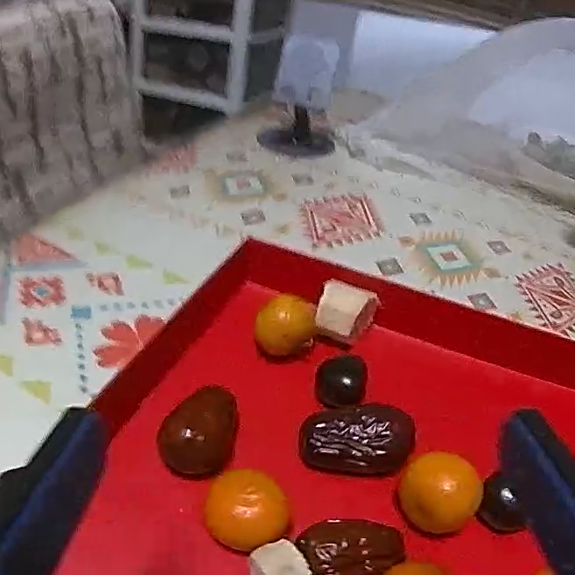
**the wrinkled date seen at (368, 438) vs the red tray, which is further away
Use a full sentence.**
For the wrinkled date seen at (368, 438) versus the red tray, the deeper object is the red tray.

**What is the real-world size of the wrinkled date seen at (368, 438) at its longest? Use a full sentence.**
Measured along its longest side, the wrinkled date seen at (368, 438) is about 51 mm.

